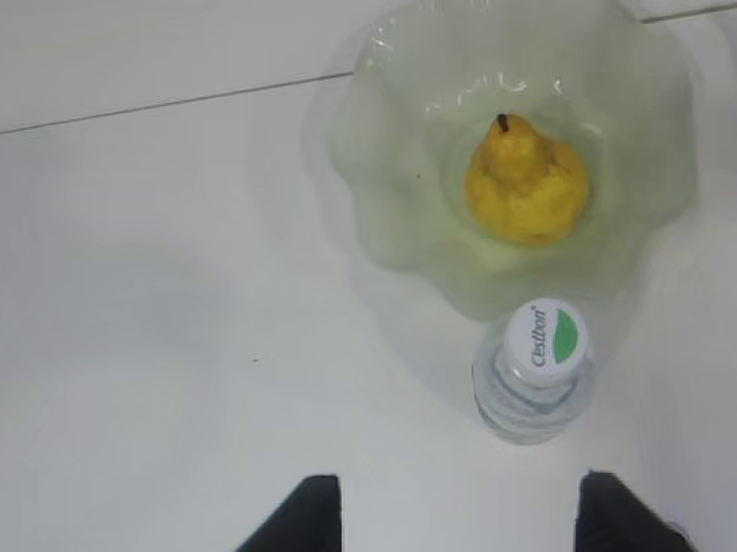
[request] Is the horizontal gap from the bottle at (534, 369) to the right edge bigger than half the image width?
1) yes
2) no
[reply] 2) no
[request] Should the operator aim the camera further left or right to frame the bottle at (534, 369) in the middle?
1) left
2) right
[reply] 2) right
